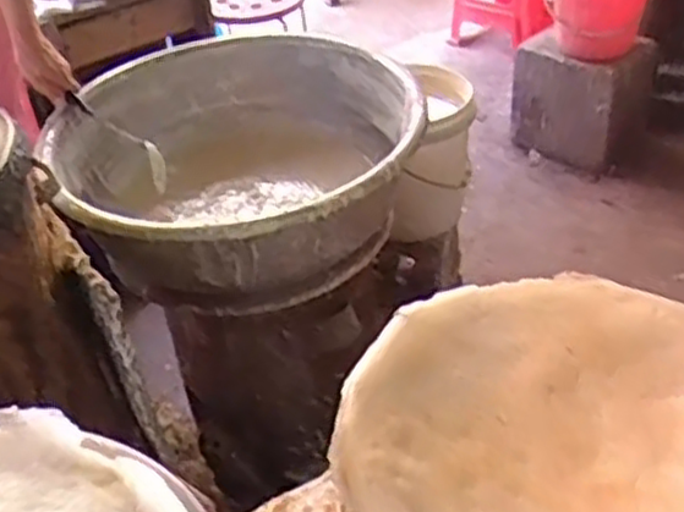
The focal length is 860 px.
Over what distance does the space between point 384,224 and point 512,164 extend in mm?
1119

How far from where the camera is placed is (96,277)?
41.09 inches

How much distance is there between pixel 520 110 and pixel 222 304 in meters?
1.376

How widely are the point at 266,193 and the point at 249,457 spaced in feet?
1.539

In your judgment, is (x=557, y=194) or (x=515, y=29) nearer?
(x=557, y=194)

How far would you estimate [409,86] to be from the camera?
1.363 m

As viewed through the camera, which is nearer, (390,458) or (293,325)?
(390,458)

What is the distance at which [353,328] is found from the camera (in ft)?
4.704

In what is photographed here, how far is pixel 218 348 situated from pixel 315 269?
27.4 cm

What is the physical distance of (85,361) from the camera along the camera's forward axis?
1.190 m

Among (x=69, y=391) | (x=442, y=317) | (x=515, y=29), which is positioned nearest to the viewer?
(x=442, y=317)

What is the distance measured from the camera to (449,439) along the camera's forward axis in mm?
670

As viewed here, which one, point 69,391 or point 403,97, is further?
point 403,97

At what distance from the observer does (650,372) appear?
71.5 cm

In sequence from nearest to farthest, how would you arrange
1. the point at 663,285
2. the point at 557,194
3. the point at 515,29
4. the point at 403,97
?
the point at 403,97 → the point at 663,285 → the point at 557,194 → the point at 515,29

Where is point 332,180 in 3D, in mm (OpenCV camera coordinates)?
(-18, -138, 1570)

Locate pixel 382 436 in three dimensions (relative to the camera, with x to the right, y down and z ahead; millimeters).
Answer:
(31, 138, 661)

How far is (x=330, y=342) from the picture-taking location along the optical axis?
1.416 m

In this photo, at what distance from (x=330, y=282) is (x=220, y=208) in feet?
0.807

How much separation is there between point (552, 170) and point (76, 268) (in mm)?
1598

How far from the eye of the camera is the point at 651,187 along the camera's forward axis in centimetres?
228.4

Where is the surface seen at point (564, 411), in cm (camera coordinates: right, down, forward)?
(17.7, 12.4, 69.0)

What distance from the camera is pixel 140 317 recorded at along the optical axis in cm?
194.6
